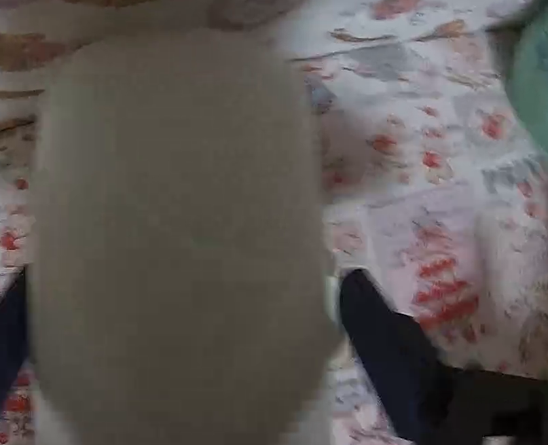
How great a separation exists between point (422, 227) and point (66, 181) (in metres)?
0.137

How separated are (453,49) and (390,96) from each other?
0.051 meters

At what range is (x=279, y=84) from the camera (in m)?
0.099

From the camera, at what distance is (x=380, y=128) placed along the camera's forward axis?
0.551ft

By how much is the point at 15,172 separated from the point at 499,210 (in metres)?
0.210

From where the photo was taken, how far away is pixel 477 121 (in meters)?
0.180

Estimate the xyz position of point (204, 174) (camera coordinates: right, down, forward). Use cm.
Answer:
(-1.5, -1.0, 8.6)

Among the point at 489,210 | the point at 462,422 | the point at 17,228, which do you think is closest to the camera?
the point at 462,422

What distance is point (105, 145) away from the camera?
83 millimetres

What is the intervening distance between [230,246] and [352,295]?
0.035 m

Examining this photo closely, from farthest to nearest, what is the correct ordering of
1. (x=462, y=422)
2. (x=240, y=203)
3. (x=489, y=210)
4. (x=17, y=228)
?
(x=489, y=210) > (x=17, y=228) > (x=240, y=203) > (x=462, y=422)

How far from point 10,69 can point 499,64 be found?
22.2 cm

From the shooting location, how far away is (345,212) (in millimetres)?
161

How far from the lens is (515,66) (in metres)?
0.175

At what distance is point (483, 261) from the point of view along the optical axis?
0.172 metres

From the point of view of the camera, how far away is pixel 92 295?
0.260ft

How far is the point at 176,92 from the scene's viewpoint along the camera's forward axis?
0.087 m

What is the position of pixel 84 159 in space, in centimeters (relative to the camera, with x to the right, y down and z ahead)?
(-4.1, -1.3, 8.3)

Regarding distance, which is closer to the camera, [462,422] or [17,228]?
[462,422]

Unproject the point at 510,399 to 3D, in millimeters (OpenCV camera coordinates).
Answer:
(49, 37, 69)

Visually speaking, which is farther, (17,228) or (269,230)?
(17,228)
